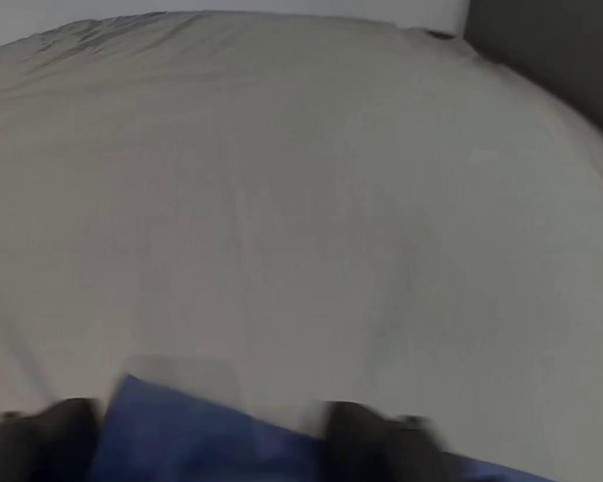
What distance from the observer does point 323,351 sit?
0.422 ft

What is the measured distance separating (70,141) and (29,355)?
0.635 feet

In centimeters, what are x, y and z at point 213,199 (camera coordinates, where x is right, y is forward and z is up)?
(-5.0, 18.6, 2.4)

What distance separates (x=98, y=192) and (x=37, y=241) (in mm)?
50

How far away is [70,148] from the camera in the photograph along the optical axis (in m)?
0.209

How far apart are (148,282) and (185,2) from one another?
928 millimetres

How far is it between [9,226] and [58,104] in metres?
0.216

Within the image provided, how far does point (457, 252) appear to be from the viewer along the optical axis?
0.193 meters

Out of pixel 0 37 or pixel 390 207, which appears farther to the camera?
pixel 0 37

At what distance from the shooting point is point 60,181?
176 mm

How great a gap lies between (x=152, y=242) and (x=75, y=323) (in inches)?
2.23

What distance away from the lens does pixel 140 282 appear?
0.133 m

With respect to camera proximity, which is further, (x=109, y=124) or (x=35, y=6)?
(x=35, y=6)

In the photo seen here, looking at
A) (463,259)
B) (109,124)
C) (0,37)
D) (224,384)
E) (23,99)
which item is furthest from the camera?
(0,37)

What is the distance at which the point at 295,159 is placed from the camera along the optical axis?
0.775 ft

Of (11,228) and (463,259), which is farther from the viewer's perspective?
(463,259)

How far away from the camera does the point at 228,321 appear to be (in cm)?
12.9

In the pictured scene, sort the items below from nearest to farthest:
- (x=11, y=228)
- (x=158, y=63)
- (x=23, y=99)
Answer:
1. (x=11, y=228)
2. (x=23, y=99)
3. (x=158, y=63)

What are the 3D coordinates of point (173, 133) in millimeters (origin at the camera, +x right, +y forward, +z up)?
(-97, 241, 86)

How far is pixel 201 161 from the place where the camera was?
215mm

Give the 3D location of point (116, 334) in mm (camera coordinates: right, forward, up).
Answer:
(-70, 112, -37)

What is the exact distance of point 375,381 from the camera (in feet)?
0.405
